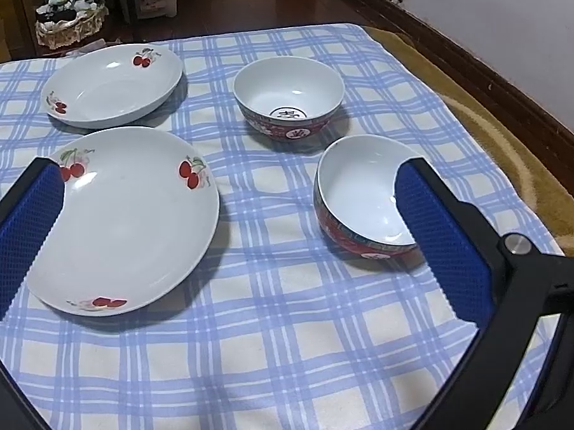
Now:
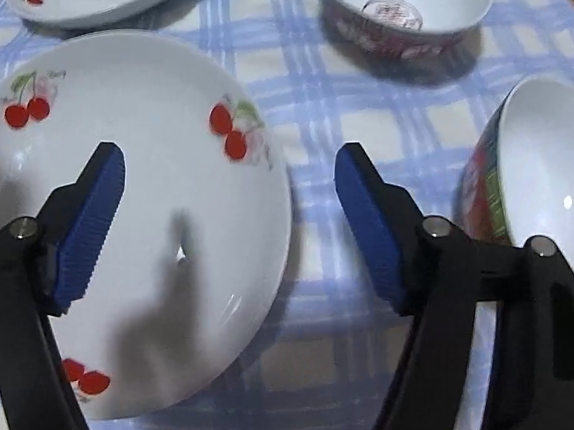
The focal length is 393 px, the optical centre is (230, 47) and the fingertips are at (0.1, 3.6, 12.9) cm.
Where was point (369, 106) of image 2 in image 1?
[269, 165]
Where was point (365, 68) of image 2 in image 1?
[269, 147]
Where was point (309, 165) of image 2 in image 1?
[233, 193]
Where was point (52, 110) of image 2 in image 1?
[86, 170]
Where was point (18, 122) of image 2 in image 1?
[66, 177]
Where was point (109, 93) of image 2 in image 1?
[121, 160]
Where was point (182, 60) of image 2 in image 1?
[162, 139]
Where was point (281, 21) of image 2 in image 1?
[221, 124]
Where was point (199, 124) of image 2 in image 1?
[174, 172]
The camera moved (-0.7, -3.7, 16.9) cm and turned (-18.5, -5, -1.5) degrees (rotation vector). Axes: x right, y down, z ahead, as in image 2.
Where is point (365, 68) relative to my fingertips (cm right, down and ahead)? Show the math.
In image 1: (269, 147)
Lens distortion: too large to triangulate
Estimated depth ~ 21.4 cm
Right of the camera ~ 7.7 cm
Down from the camera ~ 1.2 cm
From the fingertips = (right, down, depth) - fingertips = (7.7, 1.2, 21.4) - (0.1, 3.6, 12.9) = (7.6, -2.4, 8.5) cm
Between the fingers? no
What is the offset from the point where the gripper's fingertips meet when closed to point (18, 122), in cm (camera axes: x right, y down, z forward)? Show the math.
In image 1: (66, 177)
Lens distortion: significant, but it mostly cancels in the depth
With the camera's turn undone = (66, 177) rotated by (18.5, 5, 1.5) degrees = (110, 40)
Disparity in x = 110 - 18 = 92 px
Pixels from centre = 110 - 230 = -120 px
Depth = (focal length * move right - pixels from centre * move ahead) / disparity = (393 * (-0.7) - (-120) * 16.9) / 92 = (-275.1 - (-2028)) / 92 = 1752.9 / 92 = 19.1 cm
Right of the camera ~ -11.7 cm
Down from the camera ~ 4.1 cm
From the fingertips = (right, down, depth) - fingertips = (-11.7, 4.1, 19.1) - (0.1, 3.6, 12.9) = (-11.8, 0.5, 6.2) cm
Between the fingers? no
